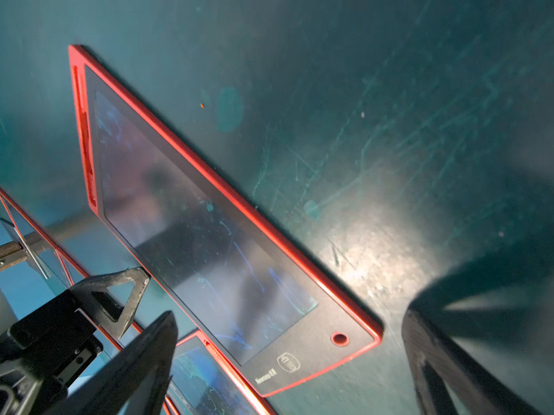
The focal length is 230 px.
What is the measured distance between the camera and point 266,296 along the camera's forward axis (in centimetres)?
13.9

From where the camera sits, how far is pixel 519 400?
0.191 feet

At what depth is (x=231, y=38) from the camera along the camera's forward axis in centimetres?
8.5

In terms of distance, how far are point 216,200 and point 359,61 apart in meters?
0.089

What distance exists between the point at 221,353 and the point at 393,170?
0.682ft

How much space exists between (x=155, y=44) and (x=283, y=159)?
0.079 m

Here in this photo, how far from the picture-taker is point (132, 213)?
189mm

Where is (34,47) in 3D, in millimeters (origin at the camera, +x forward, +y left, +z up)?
(167, 174, 107)

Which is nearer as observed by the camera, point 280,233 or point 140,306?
point 280,233

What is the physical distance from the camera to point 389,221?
0.271ft

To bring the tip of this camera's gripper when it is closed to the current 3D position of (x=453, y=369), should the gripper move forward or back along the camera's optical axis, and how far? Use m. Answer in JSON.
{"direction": "back", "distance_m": 0.026}

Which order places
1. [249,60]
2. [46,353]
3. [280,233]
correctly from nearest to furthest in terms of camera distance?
[249,60]
[280,233]
[46,353]

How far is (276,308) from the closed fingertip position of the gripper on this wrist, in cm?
4.4

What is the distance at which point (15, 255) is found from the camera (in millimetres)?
590

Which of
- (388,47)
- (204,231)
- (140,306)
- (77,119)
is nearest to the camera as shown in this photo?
(388,47)

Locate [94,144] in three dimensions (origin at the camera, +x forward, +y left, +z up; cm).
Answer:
(17.5, 13.6, 4.4)

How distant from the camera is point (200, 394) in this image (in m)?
0.295

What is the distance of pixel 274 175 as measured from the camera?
0.101 m

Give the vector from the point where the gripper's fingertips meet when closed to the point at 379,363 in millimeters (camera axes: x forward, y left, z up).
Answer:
(18, -42, -24)

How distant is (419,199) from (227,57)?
0.085 meters

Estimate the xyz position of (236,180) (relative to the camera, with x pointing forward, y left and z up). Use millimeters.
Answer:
(116, 20, 13)

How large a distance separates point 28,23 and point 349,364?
287mm

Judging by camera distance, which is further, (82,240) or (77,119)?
(82,240)

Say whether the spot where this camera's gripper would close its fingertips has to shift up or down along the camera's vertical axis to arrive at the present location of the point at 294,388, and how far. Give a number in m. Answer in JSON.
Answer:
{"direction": "down", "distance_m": 0.072}

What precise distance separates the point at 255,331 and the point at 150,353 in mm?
91

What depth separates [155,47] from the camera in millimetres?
107

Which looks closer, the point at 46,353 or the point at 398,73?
the point at 398,73
